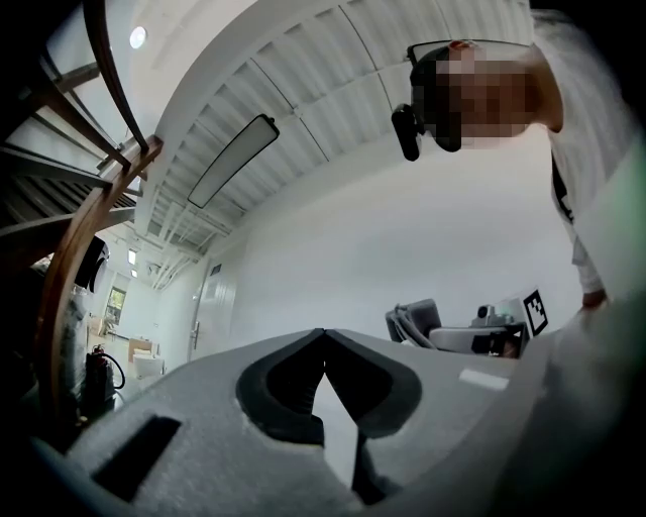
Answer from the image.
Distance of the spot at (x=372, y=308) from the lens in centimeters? Approximately 62.6cm
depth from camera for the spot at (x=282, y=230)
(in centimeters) Approximately 123.5cm
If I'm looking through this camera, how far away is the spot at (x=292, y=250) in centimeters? Approximately 105.8cm
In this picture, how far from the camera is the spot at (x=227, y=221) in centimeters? Approximately 179.3cm
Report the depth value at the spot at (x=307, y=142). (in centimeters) Approximately 123.8cm
